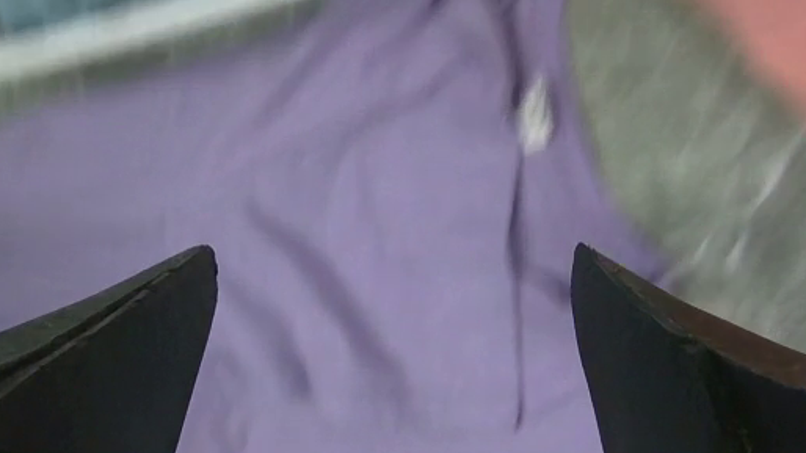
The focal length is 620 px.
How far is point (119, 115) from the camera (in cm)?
36.6
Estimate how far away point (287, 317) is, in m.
0.35
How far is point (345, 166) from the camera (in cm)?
33.8
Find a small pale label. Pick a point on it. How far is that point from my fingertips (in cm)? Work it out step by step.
Where the fingertips would meet: at (390, 262), depth ≈ 14.9 cm
Small pale label: at (532, 118), depth ≈ 31.8 cm
Ahead = object depth - fingertip depth = 31.8 - 14.9 = 16.9 cm
Right of the fingertips ≈ 6.7 cm
Down from the fingertips ≈ -5.3 cm
Distance = √(ahead² + right² + down²) = √(16.9² + 6.7² + (-5.3)²) = 18.9 cm
